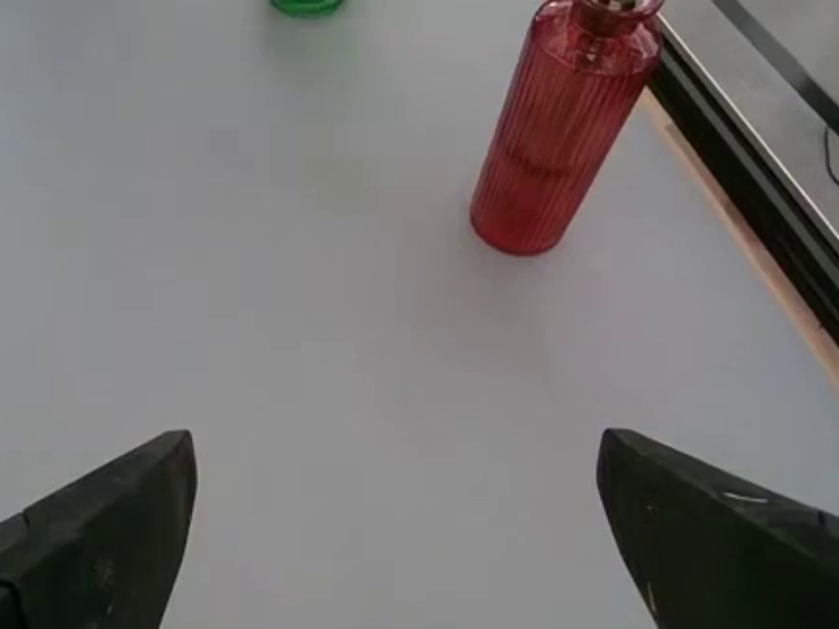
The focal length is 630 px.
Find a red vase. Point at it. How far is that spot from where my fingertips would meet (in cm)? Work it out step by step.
Where the fingertips would meet: at (401, 458), depth ~ 10.9 cm
Red vase: at (552, 132), depth ~ 26.1 cm
Forward = object depth - fingertip depth = 26.1 - 10.9 = 15.2 cm
Right of the fingertips ~ 7.8 cm
Down from the fingertips ~ -10.9 cm
Distance = sqrt(forward**2 + right**2 + down**2) = sqrt(15.2**2 + 7.8**2 + (-10.9)**2) = 20.3 cm
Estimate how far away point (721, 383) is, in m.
0.301
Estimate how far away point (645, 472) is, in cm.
9.1
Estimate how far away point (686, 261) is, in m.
0.334
